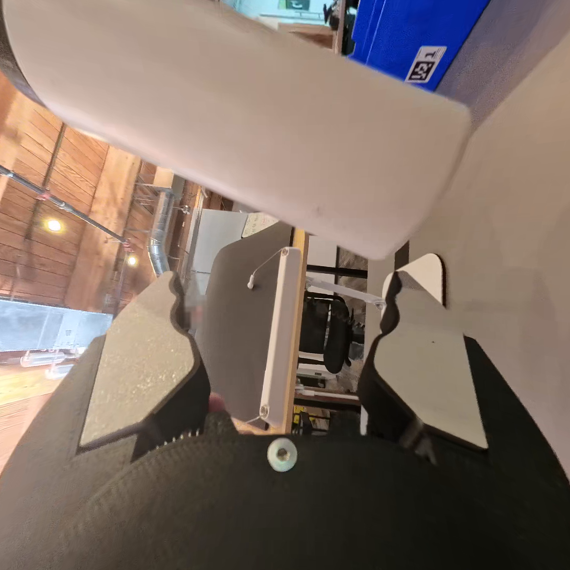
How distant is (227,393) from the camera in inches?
13.14

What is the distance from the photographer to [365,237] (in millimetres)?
94

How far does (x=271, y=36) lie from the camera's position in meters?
0.085

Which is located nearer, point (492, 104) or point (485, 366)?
point (485, 366)

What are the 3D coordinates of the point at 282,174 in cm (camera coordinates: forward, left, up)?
(8.7, 0.1, 4.0)

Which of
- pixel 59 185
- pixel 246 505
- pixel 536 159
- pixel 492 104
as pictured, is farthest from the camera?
pixel 59 185

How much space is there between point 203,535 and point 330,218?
91 millimetres

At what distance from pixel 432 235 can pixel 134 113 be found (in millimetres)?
311

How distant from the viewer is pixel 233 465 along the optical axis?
0.047 m

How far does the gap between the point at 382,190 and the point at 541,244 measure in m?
0.162

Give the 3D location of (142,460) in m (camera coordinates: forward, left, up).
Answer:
(0.048, 0.028, -0.035)

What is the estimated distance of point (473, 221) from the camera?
229 mm

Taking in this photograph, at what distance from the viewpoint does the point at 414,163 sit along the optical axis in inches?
3.06

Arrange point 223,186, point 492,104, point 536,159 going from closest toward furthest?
point 223,186 → point 536,159 → point 492,104

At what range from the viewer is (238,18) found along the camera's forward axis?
0.287 ft

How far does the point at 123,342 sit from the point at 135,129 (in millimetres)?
83

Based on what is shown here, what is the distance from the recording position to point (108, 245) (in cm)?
288.5

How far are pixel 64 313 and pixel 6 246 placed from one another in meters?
1.016

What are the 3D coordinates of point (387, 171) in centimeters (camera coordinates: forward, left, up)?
(8.0, -3.4, 3.7)

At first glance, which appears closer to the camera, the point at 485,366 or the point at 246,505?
the point at 246,505

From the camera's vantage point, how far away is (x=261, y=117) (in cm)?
8.3

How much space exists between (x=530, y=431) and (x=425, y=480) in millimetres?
33

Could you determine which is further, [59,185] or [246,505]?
[59,185]
